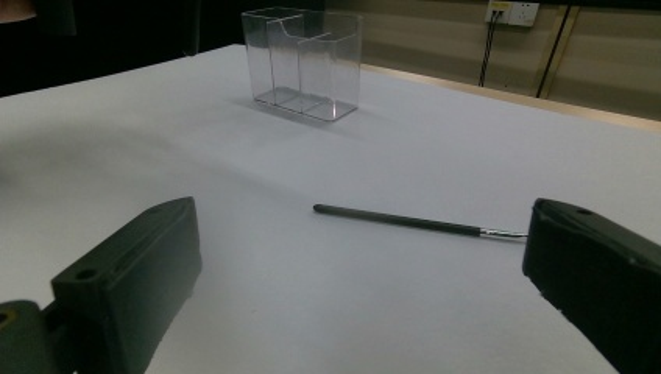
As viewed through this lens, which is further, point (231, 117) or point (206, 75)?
point (206, 75)

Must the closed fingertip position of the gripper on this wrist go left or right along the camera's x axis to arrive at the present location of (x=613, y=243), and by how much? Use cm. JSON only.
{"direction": "right", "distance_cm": 4.7}

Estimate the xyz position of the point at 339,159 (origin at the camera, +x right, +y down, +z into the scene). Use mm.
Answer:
(8, -24, 309)

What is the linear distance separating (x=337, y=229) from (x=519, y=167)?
0.178 m

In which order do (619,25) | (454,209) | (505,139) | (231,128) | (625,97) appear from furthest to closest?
(625,97), (619,25), (231,128), (505,139), (454,209)

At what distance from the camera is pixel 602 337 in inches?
2.75

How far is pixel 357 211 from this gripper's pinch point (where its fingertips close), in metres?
0.132

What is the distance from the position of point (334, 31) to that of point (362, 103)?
8.9 cm

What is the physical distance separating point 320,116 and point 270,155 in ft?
0.288

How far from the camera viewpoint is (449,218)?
9.48 inches

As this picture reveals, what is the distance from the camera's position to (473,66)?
1.429 m

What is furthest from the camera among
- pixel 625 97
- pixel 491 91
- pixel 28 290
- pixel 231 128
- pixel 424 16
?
pixel 424 16

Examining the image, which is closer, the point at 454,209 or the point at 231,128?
the point at 454,209

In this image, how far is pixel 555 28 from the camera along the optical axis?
1219 mm

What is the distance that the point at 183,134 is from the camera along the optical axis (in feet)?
1.160

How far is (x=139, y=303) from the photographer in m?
0.062

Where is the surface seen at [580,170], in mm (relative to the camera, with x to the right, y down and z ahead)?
(216, -13, 290)

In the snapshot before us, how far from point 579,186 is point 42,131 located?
52.5 cm

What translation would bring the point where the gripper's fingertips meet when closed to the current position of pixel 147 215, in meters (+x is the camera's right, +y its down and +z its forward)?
(-0.049, 0.000, -0.038)

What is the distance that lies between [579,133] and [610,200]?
0.121 metres

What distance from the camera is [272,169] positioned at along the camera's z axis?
0.975 ft

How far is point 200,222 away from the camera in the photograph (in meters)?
0.240

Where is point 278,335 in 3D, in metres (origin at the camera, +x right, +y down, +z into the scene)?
(-0.026, 0.075, 0.169)

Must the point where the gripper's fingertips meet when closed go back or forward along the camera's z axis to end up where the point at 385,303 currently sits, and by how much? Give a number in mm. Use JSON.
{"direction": "forward", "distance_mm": 72}

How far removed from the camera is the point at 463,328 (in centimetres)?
17.1

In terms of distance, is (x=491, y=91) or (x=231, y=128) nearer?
(x=231, y=128)

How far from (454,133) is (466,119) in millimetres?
42
